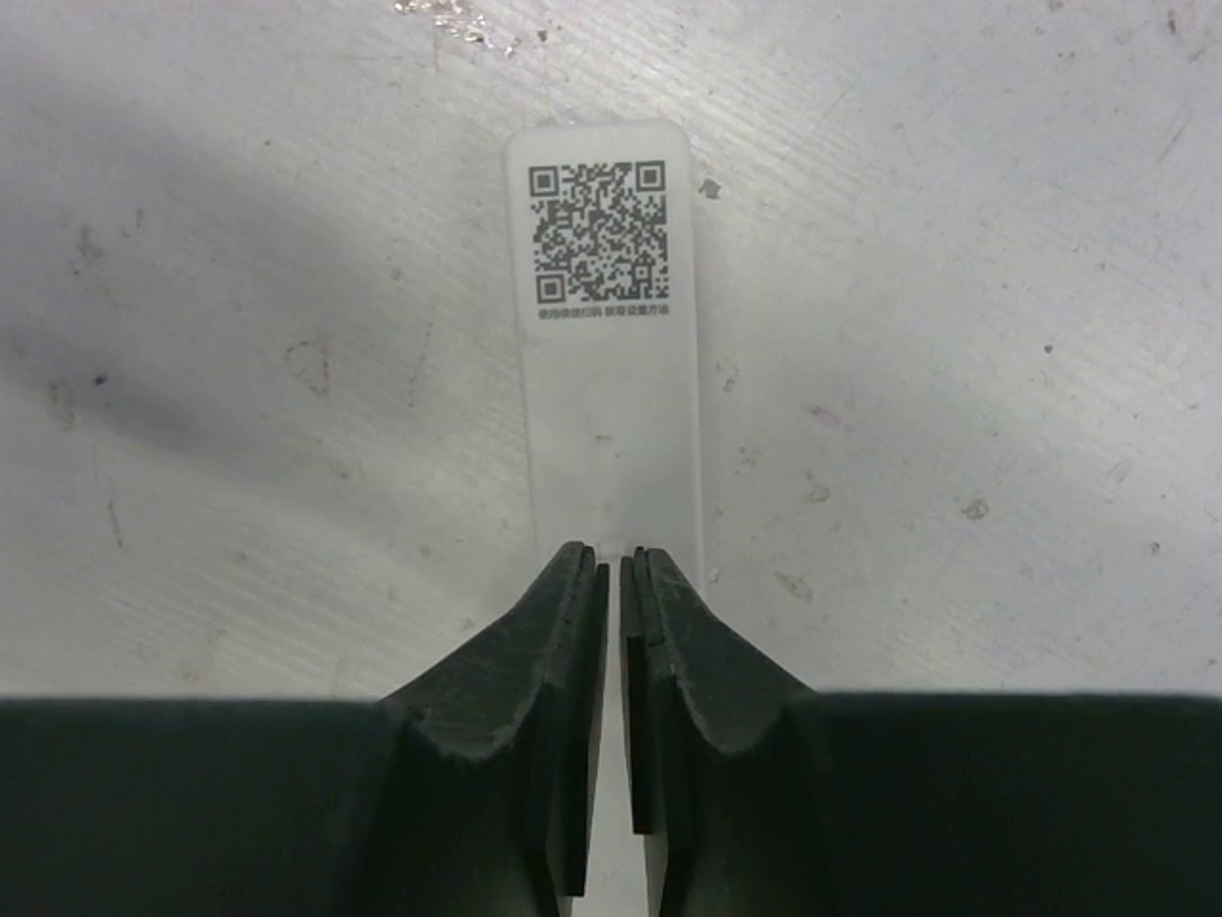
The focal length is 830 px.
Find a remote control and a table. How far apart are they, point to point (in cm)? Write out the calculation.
Remote control: at (610, 384), depth ≈ 16.3 cm
Table: at (1066, 287), depth ≈ 17.7 cm
Gap in the image plane ≈ 10.0 cm
Depth gap = 17.7 - 16.3 = 1.4 cm
Straight-line distance = √(gap in the image plane² + depth gap²) = √(10.0² + 1.4²) = 10.1 cm
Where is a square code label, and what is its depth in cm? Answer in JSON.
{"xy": [598, 226], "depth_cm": 15.5}
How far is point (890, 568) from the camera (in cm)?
19.4
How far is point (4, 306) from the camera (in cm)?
18.2
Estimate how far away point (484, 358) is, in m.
0.183
